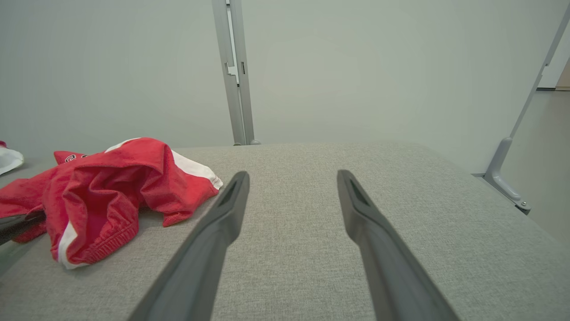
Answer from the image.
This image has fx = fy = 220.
Input: Range to the spot at [217, 121]?
Output: 0.657 meters
Input: Compute the depth of the spot at [253, 51] in camera coordinates.
Output: 0.587 meters
Input: Which of the spot at [435, 131] and the spot at [374, 273] is at the front, depth-wise?
Output: the spot at [374, 273]
Input: Compared with the spot at [194, 194], is the spot at [132, 297] closer to the camera?
Output: yes
